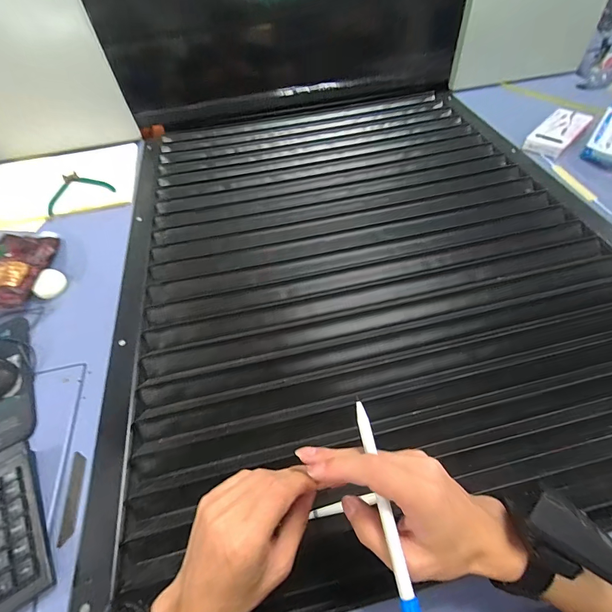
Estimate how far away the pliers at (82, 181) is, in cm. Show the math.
Edge pixels: (47, 215), (115, 189)
Real size across the view ≈ 15.0 cm
Apparent size = √((115 − 47)² + (215 − 189)²) = 73 px
Focal length ≈ 340 px
Depth = focal length × real size / apparent size = 340 × 15.0 / 73 = 69.9 cm
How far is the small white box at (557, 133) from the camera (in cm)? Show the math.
Edge pixels: (522, 149), (593, 116)
Real size across the view ≈ 15.9 cm
Apparent size = √((593 − 522)² + (149 − 116)²) = 78 px
Depth = focal length × real size / apparent size = 340 × 15.9 / 78 = 69.3 cm
